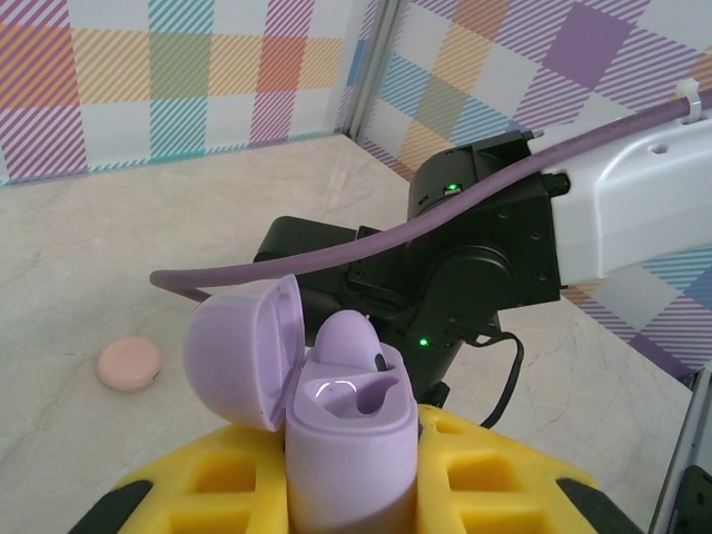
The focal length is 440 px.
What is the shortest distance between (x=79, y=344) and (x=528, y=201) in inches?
15.30

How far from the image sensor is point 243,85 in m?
0.682

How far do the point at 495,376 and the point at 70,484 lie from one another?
41.4 cm

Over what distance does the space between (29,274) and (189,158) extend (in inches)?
12.40

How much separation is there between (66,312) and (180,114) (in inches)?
13.90

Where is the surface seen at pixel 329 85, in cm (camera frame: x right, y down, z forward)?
(-3.7, -34.4, 81.7)

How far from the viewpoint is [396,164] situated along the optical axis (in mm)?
902

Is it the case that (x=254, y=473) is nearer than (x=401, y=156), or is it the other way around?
(x=254, y=473)

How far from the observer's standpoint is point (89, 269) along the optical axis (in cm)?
44.8

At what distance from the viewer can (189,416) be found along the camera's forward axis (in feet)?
1.199

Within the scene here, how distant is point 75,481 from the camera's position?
1.009ft

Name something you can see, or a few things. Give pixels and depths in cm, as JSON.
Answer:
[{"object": "purple charging case", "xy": [350, 451], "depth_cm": 5.8}, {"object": "lid", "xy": [239, 345], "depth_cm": 6.0}, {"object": "seated earbud", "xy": [347, 337], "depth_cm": 8.0}]

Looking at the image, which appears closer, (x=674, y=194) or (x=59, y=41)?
(x=674, y=194)

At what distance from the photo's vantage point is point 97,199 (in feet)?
1.740

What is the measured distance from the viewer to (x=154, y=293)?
0.450 m

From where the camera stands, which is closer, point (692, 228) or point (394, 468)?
point (394, 468)

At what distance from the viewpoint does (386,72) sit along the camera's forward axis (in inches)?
33.36

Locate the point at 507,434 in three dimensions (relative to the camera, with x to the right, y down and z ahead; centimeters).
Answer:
(16.2, 17.0, 44.4)
